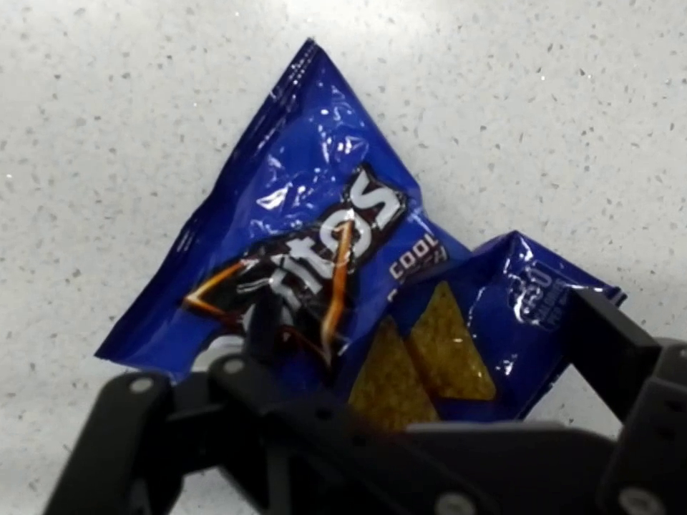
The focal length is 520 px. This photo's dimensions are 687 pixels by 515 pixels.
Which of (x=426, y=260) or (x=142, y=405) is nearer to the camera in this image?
(x=142, y=405)

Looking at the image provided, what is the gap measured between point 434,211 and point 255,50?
0.092 metres

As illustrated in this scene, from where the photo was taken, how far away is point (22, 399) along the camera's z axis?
0.202 m

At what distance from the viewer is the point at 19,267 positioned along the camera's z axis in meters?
0.191

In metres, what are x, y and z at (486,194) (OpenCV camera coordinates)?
(0.058, -0.026, 0.214)

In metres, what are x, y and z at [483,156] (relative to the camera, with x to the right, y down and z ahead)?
(0.056, -0.040, 0.210)

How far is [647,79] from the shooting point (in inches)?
8.43

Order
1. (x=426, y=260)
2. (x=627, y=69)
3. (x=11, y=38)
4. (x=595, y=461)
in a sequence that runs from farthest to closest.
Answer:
(x=627, y=69) > (x=11, y=38) > (x=426, y=260) > (x=595, y=461)

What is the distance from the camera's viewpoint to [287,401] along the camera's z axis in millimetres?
97

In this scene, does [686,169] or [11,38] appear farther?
[686,169]

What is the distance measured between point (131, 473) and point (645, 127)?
0.741 feet

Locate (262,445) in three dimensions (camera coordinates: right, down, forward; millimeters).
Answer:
(-15, 36, 99)

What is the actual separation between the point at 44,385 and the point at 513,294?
0.178m

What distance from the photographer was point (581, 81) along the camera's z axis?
0.210 m

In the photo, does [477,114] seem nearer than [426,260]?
No

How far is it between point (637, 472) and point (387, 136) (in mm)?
151

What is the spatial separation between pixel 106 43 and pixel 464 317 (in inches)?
6.04

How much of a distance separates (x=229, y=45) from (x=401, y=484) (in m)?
0.164

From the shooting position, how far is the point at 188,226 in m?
0.184

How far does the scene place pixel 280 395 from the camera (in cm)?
10.0

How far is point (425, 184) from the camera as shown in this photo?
8.23 inches

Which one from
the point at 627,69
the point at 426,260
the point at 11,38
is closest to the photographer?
the point at 426,260

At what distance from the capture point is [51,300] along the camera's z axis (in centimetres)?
19.5
